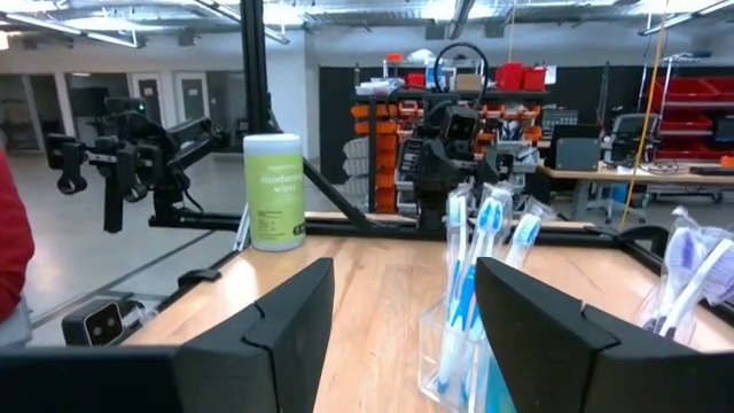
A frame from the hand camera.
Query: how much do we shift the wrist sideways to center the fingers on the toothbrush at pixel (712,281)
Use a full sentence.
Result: The left/right gap between the gripper fingers and the toothbrush at pixel (712,281) measures 21.3 cm to the right.
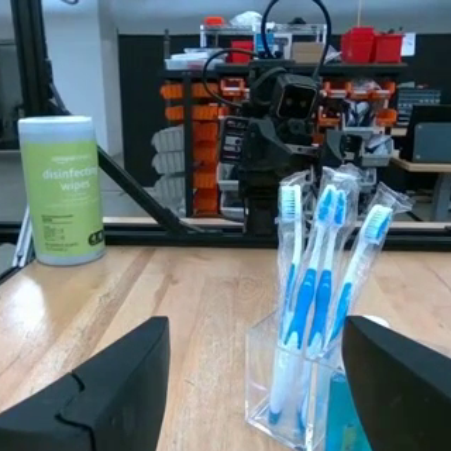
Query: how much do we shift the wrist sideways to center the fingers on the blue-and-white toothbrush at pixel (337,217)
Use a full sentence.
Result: The left/right gap between the gripper fingers and the blue-and-white toothbrush at pixel (337,217) measures 8.3 cm to the right.
